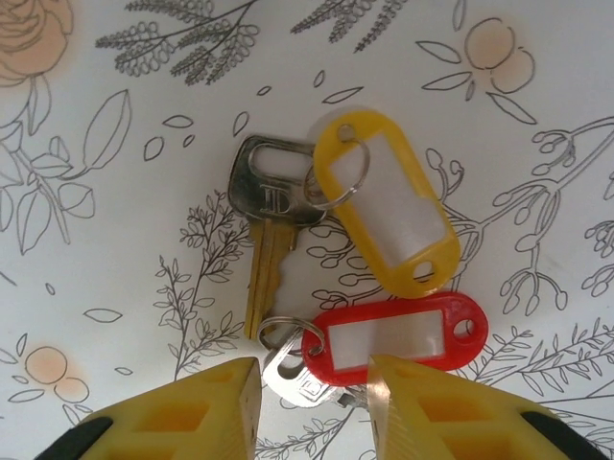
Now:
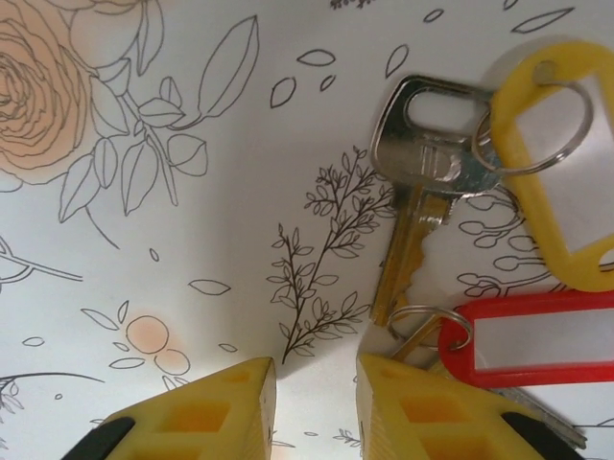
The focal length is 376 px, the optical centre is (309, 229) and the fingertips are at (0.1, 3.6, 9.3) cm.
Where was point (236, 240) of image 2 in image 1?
[124, 271]
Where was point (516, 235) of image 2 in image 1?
[352, 256]
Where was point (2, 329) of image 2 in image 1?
out of view
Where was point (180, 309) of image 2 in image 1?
[77, 337]
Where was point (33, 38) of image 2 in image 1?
out of view
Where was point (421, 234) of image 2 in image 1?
[277, 259]
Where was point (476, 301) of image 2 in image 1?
[328, 312]
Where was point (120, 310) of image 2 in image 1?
[18, 343]
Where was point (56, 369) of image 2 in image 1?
out of view
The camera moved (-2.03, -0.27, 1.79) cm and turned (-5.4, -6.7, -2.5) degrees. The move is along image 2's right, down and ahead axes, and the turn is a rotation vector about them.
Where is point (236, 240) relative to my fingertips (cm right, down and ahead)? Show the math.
Same point in image 1: (124, 271)
Lens distortion: small
Corrected for the turn = (124, 271) rotated by (5.4, 6.7, 2.5) degrees = (176, 227)
Parallax in x = 176 − 236 = -60 px
Pixels from centre = 176 − 309 = -133 px
Depth = (focal length × move right − pixels from centre × move ahead) / parallax = (376 × (-2.03) − (-133) × 1.79) / (-60) = (-763.28 − (-238.07)) / (-60) = -525.21 / (-60) = 8.8 cm
Right of the camera = (x − centre x) × depth / focal length = (236 − 309) × 8.8 / 376 = -1.7 cm
Down from the camera = (y − centre y) × depth / focal length = (240 − 229) × 8.8 / 376 = 0.3 cm
Offset = (right, down, depth) − fingertips = (-1.7, 0.3, 8.8) − (0.1, 3.6, 9.3) = (-1.8, -3.3, -0.5) cm
If I closed now, would that point be between the fingertips? no
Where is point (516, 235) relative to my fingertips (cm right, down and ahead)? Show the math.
Same point in image 1: (352, 256)
Lens distortion: small
Corrected for the turn = (352, 256) rotated by (5.4, 6.7, 2.5) degrees = (397, 224)
Parallax in x = 397 − 516 = -119 px
Pixels from centre = 397 − 309 = 88 px
Depth = (focal length × move right − pixels from centre × move ahead) / parallax = (376 × (-2.03) − 88 × 1.79) / (-119) = (-763.28 − 157.52) / (-119) = -920.8 / (-119) = 7.7 cm
Right of the camera = (x − centre x) × depth / focal length = (516 − 309) × 7.7 / 376 = 4.2 cm
Down from the camera = (y − centre y) × depth / focal length = (235 − 229) × 7.7 / 376 = 0.1 cm
Offset = (right, down, depth) − fingertips = (4.2, 0.1, 7.7) − (0.1, 3.6, 9.3) = (4.1, -3.5, -1.6) cm
If I closed now, would that point be between the fingertips? no
